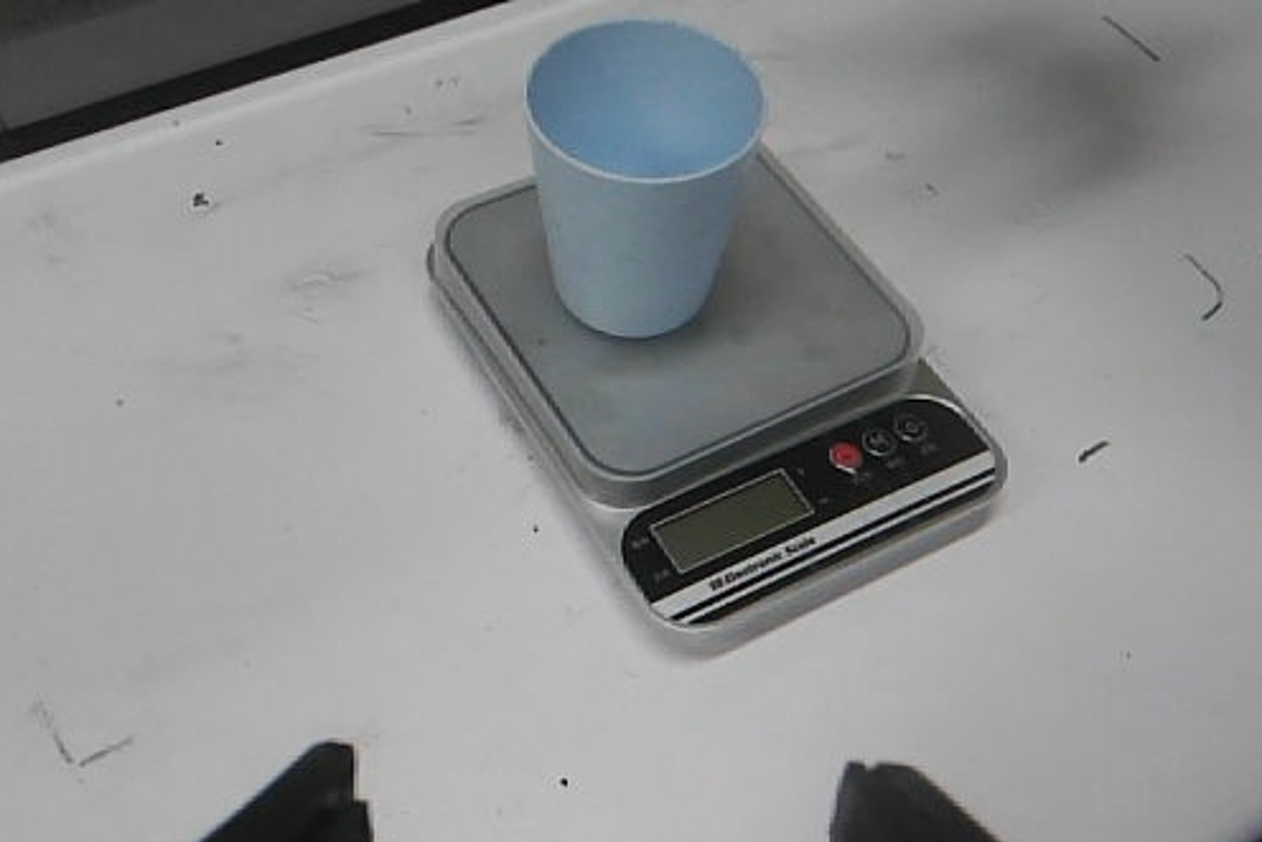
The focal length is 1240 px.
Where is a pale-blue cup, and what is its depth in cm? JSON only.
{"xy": [642, 108], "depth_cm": 42.9}
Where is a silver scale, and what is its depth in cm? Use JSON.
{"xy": [767, 456], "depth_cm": 43.9}
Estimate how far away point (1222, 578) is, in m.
0.448
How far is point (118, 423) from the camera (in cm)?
46.2
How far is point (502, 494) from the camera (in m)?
0.453
